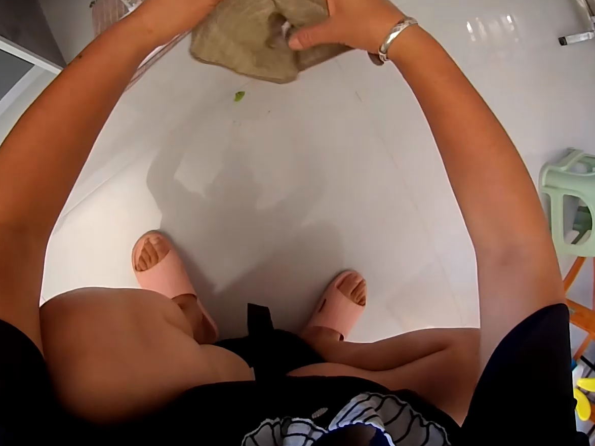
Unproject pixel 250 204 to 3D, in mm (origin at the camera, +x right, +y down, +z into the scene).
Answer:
(-182, -72, 1197)

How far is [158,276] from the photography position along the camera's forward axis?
502mm

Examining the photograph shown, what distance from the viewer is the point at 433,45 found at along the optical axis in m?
0.226

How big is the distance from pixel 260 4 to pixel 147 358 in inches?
13.29

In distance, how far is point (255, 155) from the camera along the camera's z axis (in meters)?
1.021

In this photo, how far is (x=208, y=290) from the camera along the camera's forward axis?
1.847 ft

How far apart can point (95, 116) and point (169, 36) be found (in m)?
0.094

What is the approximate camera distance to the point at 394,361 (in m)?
0.358

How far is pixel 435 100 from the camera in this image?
0.765ft

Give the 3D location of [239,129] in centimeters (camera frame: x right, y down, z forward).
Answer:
(-19.1, -31.3, 100.1)

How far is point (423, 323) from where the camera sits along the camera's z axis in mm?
1441

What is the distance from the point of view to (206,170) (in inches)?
47.50

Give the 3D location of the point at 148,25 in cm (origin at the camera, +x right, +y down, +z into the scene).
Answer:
(-12.1, -16.0, 19.7)

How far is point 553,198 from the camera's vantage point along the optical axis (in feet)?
2.296
